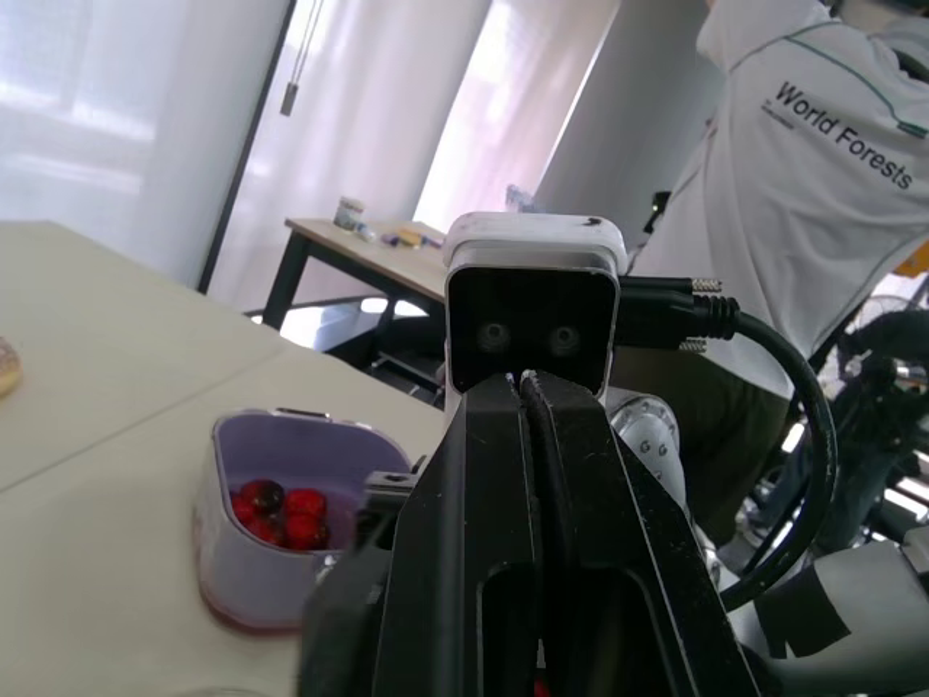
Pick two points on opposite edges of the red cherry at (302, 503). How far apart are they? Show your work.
Actual size ≈ 2.9 cm
Endpoints: (285, 503), (325, 503)
Size in pixels = 325 − 285 = 40 px
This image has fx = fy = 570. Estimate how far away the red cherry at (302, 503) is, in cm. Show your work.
Distance = focal length × actual size / size in pixels = 570 × 2.9 / 40 = 41.3 cm
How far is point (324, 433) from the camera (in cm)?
45.0
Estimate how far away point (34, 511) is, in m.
0.345
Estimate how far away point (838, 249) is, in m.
0.940
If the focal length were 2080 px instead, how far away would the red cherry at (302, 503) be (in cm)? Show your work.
Distance = focal length × actual size / size in pixels = 2080 × 2.9 / 40 = 150.8 cm
